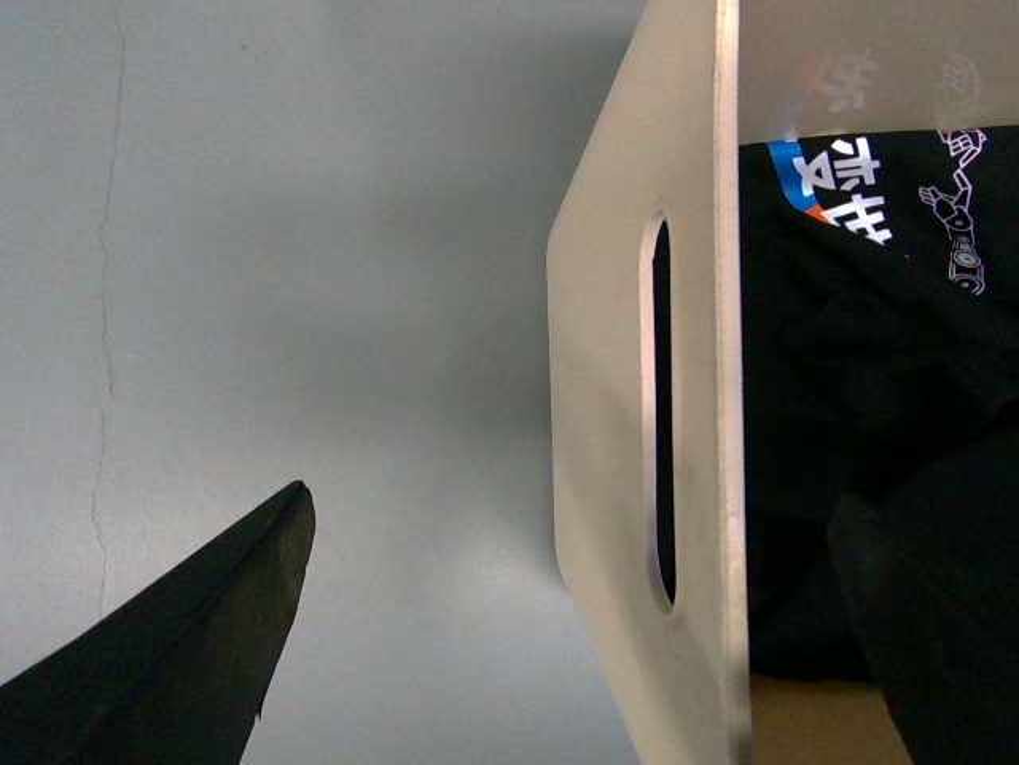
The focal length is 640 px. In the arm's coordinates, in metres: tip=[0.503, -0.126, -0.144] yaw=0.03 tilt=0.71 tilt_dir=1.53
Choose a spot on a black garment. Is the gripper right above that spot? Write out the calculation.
Black garment: pixel (882, 325)
Spot straight below the gripper: (491, 515)
Error right in the image ≈ 0.165 m
Error up in the image ≈ 0.084 m
Image right, in the arm's axes = (cos(yaw), sin(yaw)) = (cos(0.03), sin(0.03)) = (1.000, 0.030)
Image up, in the arm's axes = (-sin(yaw), cos(yaw)) = (-0.030, 1.000)
Move = error right × image right + error up × image up = 0.165 × (1.000, 0.030) + 0.084 × (-0.030, 1.000) = (0.162, 0.089) m
Target = tip + move = (0.503, -0.126) + (0.162, 0.089) = (0.665, -0.037) m
Distance to move = √(0.162² + 0.089²) = 0.185 m
Lined up (within 0.02 m)? 0.185 ≥ 0.02, so no
